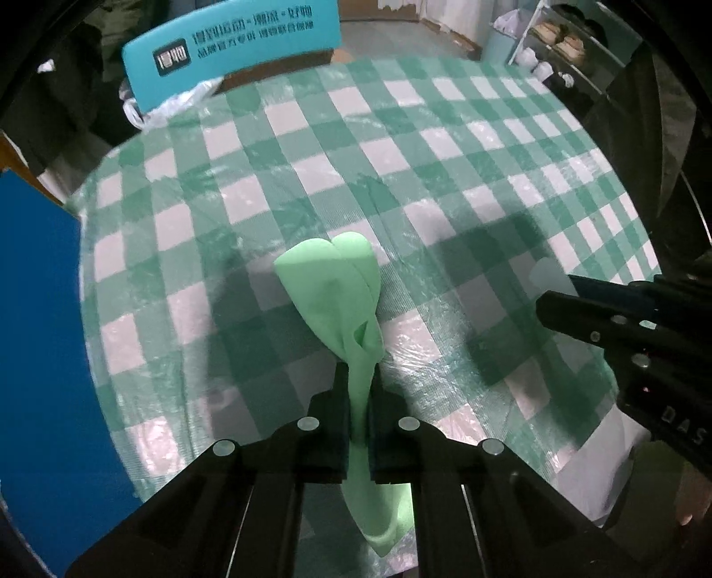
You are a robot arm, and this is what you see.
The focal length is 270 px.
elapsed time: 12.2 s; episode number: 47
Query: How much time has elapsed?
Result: 12.2 s
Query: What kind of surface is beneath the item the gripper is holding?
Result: a checkered tablecloth
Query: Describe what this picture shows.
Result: A black gripper pinches a piece of light green fabric above a table with a green and white checked cover, with a second black gripper at the right and a blue printed box at the back.
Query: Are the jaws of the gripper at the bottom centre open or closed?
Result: closed on the fabric
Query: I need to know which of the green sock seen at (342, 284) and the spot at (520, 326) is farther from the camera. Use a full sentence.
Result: Of the green sock seen at (342, 284) and the spot at (520, 326), the more distant from the viewpoint is the spot at (520, 326).
